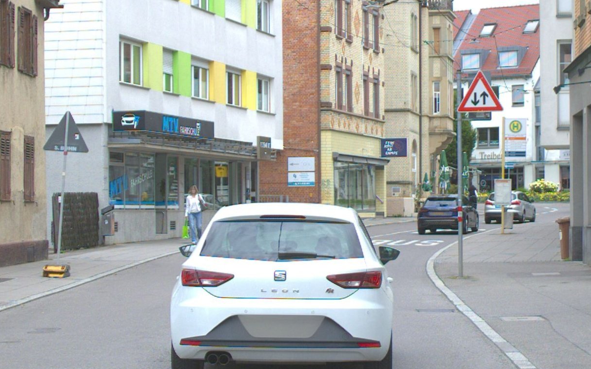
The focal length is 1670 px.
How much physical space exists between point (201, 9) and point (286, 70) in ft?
32.8

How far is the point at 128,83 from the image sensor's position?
48143 millimetres

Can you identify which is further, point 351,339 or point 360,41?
point 360,41

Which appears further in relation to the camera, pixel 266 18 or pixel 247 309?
pixel 266 18

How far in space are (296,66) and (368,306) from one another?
53593 millimetres

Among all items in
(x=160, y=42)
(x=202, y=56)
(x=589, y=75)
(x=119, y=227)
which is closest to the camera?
(x=589, y=75)

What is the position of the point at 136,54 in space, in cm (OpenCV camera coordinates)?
(-469, -382, 4938)

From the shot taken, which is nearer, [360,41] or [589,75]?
[589,75]

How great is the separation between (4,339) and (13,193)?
618 inches

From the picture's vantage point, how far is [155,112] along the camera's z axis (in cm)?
4793

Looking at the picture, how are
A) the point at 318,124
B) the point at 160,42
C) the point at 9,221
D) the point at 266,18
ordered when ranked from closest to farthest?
1. the point at 9,221
2. the point at 160,42
3. the point at 266,18
4. the point at 318,124

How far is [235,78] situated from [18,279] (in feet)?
97.3

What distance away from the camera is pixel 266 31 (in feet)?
203

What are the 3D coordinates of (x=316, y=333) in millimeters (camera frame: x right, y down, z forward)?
(153, 1078, 12154)

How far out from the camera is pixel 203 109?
2148 inches

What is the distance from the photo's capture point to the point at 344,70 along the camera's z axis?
237 ft

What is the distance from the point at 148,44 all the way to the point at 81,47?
300 cm

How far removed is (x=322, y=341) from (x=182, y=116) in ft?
124

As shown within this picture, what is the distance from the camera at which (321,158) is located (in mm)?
72401

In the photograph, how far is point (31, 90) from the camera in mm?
35020

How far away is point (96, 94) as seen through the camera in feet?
157

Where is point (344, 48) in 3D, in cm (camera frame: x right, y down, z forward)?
(213, -582, 7227)

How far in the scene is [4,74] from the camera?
107 ft
